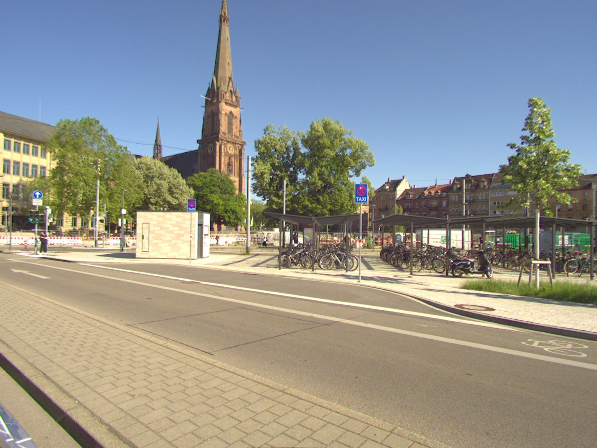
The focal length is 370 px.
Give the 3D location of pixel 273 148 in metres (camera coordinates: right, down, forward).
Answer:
(-4.55, -13.06, 66.44)

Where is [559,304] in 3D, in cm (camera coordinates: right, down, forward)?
(617, 184, 899)

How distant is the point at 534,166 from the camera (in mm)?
11137

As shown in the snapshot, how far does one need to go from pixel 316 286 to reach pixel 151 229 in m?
14.5

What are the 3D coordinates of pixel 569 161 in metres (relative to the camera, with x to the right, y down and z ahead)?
(7.82, -1.77, 10.99)

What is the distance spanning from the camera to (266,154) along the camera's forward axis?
6342 cm

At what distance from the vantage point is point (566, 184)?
36.9 ft

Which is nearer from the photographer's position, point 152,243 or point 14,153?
point 152,243

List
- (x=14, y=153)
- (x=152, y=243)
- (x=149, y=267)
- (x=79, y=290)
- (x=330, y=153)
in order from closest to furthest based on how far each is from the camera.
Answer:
1. (x=79, y=290)
2. (x=149, y=267)
3. (x=152, y=243)
4. (x=330, y=153)
5. (x=14, y=153)

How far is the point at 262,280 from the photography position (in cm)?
1265

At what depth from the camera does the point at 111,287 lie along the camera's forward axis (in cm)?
1053

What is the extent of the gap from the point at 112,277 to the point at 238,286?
16.9 ft

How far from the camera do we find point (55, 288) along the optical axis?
1000 cm

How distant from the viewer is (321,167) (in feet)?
205

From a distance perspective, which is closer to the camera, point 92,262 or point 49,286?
point 49,286

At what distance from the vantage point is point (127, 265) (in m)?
18.9

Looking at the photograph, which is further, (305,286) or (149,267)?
(149,267)

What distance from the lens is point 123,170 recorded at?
65.1 meters

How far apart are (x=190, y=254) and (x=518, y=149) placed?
56.2ft

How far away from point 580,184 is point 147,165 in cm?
7260

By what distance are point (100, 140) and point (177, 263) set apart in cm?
5582

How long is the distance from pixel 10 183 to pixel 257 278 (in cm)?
7638

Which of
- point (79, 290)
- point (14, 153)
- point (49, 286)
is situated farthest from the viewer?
point (14, 153)
